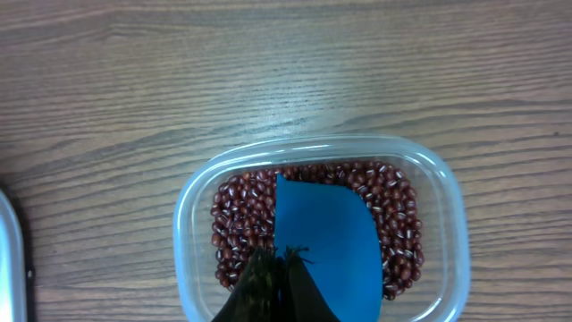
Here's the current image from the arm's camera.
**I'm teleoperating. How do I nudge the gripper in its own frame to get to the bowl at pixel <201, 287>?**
Left 4.8 centimetres, down 6.7 centimetres, forward 5.0 centimetres.

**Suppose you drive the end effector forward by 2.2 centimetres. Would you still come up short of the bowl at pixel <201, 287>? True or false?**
True.

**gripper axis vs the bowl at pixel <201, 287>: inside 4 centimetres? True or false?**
False.

